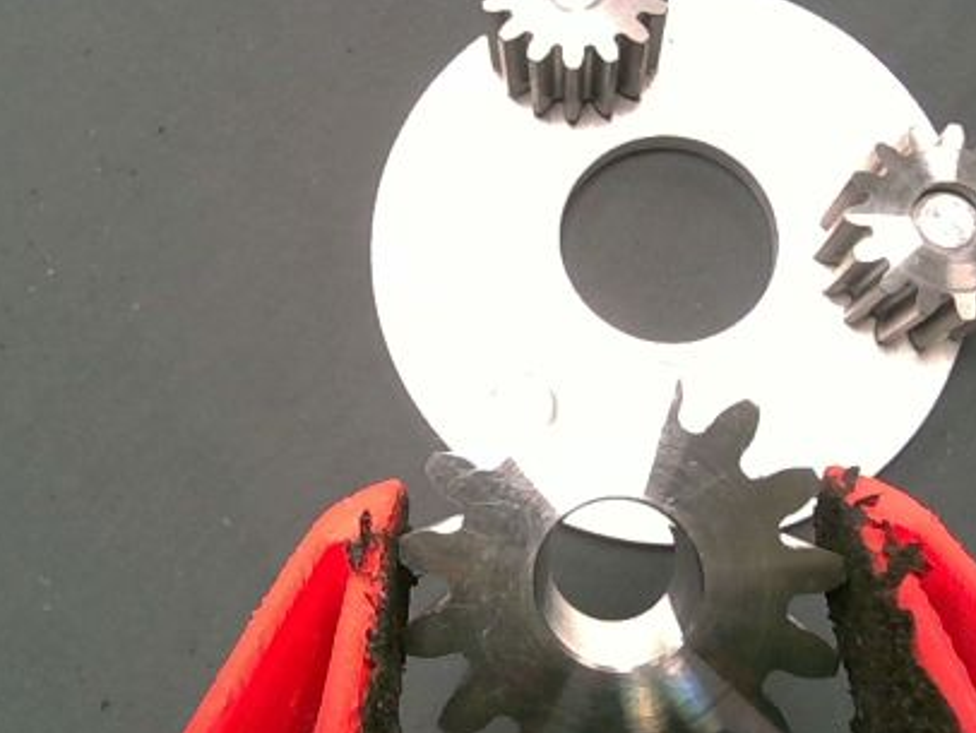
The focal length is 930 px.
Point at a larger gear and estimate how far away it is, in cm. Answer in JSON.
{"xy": [633, 690], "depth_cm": 8.1}
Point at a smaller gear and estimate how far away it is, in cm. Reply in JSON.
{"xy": [933, 246], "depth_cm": 18.6}
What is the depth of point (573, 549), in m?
0.199
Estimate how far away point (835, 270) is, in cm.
20.1
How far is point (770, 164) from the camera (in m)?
0.221
